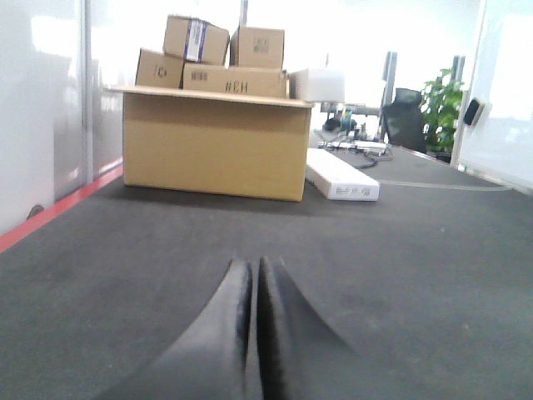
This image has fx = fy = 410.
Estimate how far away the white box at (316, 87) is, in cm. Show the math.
Actual size ≈ 6.9 cm
Endpoints: (316, 68), (316, 102)
Apparent size = 102 - 68 = 34 px
Depth = focal length · actual size / apparent size = 410 · 6.9 / 34 = 83.2 cm
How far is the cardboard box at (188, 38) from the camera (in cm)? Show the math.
Actual size ≈ 15.1 cm
Endpoints: (165, 35), (228, 45)
Apparent size = √((228 - 165)² + (45 - 35)²) = 64 px
Depth = focal length · actual size / apparent size = 410 · 15.1 / 64 = 96.7 cm
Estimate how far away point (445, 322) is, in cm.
51.4
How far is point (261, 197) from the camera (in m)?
1.01
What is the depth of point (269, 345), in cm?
8.3
